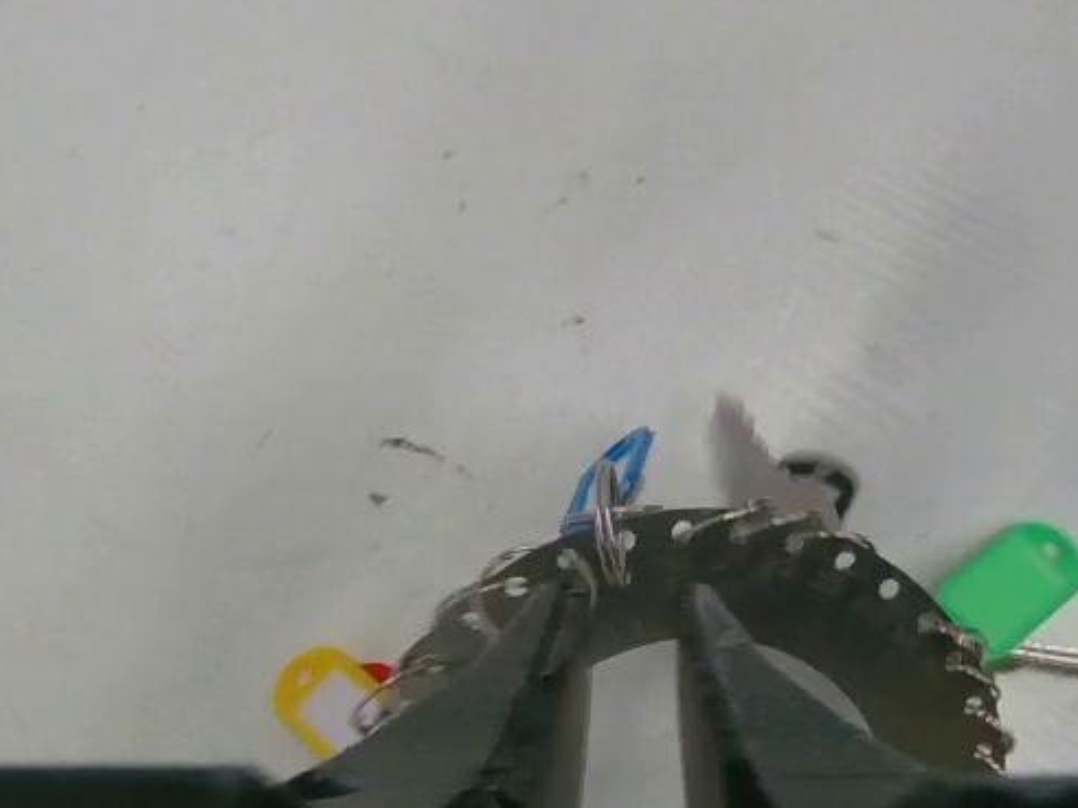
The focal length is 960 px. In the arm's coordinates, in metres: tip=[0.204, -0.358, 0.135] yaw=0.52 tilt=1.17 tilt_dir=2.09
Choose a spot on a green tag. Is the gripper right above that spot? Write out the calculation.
Green tag: at (1019, 578)
Where the gripper would land: (634, 673)
Gap right in the picture ≈ 0.096 m
Gap up in the picture ≈ 0.023 m
Picture right, in the arm's axes = (cos(yaw), sin(yaw)) = (cos(0.52), sin(0.52)) = (0.868, 0.497)
Picture up, in the arm's axes = (-sin(yaw), cos(yaw)) = (-0.497, 0.868)
Move = gap right × picture right + gap up × picture up = 0.096 × (0.868, 0.497) + 0.023 × (-0.497, 0.868) = (0.072, 0.068) m
Target = tip + move = (0.204, -0.358) + (0.072, 0.068) = (0.276, -0.290) m
Distance to move = √(0.072² + 0.068²) = 0.099 m
Lined up (within 0.02 m)? 0.099 ≥ 0.02, so no
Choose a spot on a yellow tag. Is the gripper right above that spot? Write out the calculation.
Yellow tag: at (321, 666)
Where the gripper would land: (634, 673)
Gap right in the picture ≈ -0.082 m
Gap up in the picture ≈ 0.002 m
Picture right, in the arm's axes = (cos(yaw), sin(yaw)) = (cos(0.52), sin(0.52)) = (0.868, 0.497)
Picture up, in the arm's axes = (-sin(yaw), cos(yaw)) = (-0.497, 0.868)
Move = gap right × picture right + gap up × picture up = -0.082 × (0.868, 0.497) + 0.002 × (-0.497, 0.868) = (-0.072, -0.039) m
Target = tip + move = (0.204, -0.358) + (-0.072, -0.039) = (0.132, -0.397) m
Distance to move = √((-0.072)² + (-0.039)²) = 0.082 m
Lined up (within 0.02 m)? 0.082 ≥ 0.02, so no
